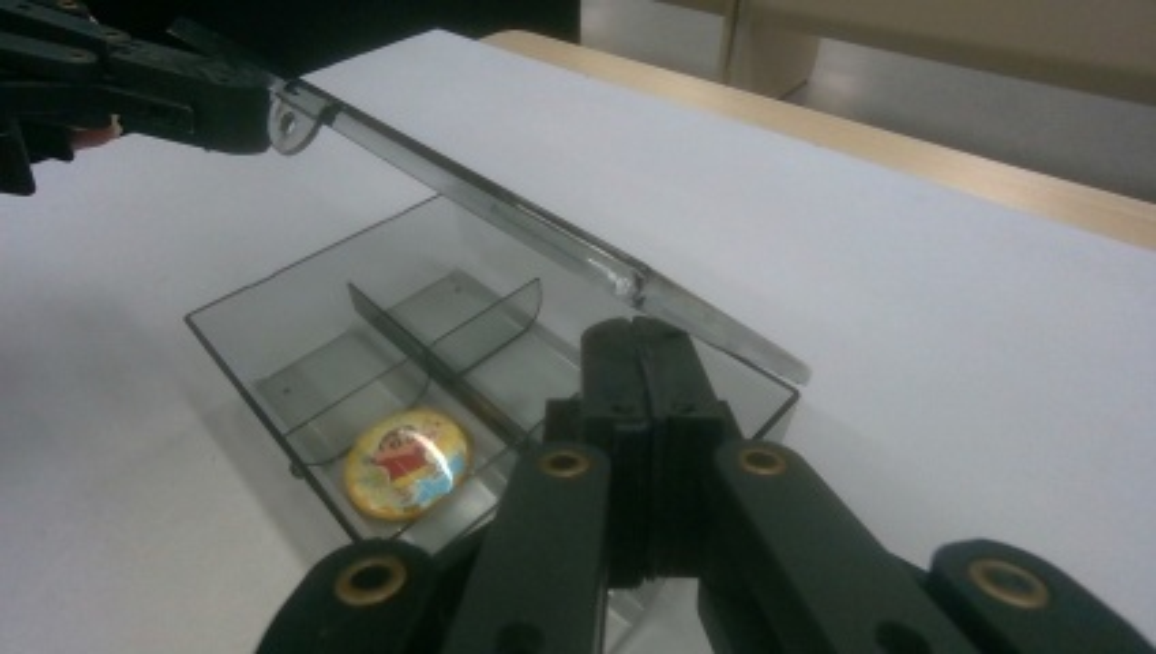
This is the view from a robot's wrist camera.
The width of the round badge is 4.2 cm.
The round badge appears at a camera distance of 21.1 cm.
